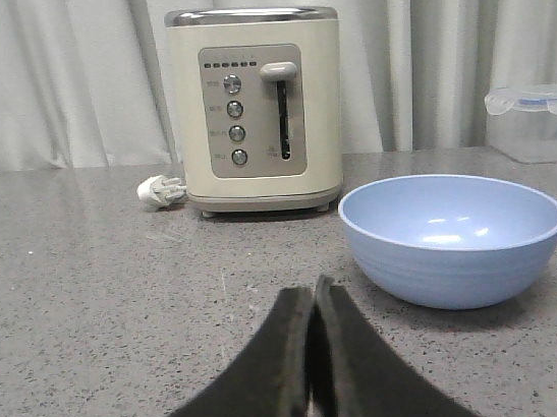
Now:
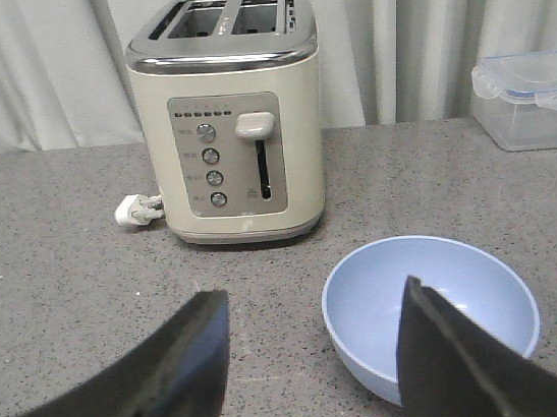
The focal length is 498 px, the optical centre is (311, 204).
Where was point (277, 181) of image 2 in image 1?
[297, 140]
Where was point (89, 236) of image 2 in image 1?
[109, 214]
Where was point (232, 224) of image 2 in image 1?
[251, 186]
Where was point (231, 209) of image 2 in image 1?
[251, 168]
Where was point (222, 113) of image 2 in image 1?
[248, 64]
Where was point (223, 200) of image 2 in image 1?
[244, 159]
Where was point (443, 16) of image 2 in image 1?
[455, 49]
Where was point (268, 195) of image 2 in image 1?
[287, 155]
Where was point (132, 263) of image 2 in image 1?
[149, 230]
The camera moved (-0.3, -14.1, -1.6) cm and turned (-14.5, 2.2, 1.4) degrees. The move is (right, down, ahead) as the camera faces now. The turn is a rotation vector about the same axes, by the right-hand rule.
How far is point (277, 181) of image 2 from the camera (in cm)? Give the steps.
In image 1: (297, 140)
Lens distortion: small
Without the rotation = (297, 140) rotated by (14.5, -2.2, -1.4) degrees = (273, 5)
Disparity in y = 5 − 181 = -176 px
Pixels from centre = 5 − 204 = -199 px
Depth = (focal length × move down − pixels from centre × move ahead) ÷ disparity = (498 × (-14.1) − (-199) × (-1.6)) ÷ (-176) = (-7021.8 − 318.4) ÷ (-176) = -7340.2 ÷ (-176) = 41.7 cm
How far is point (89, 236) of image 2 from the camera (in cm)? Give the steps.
In image 1: (109, 214)
Lens distortion: small
Without the rotation = (109, 214) rotated by (14.5, -2.2, -1.4) degrees = (79, 90)
Disparity in y = 90 − 236 = -146 px
Pixels from centre = 90 − 204 = -114 px
Depth = (focal length × move down − pixels from centre × move ahead) ÷ disparity = (498 × (-14.1) − (-114) × (-1.6)) ÷ (-146) = (-7021.8 − 182.4) ÷ (-146) = -7204.2 ÷ (-146) = 49.3 cm
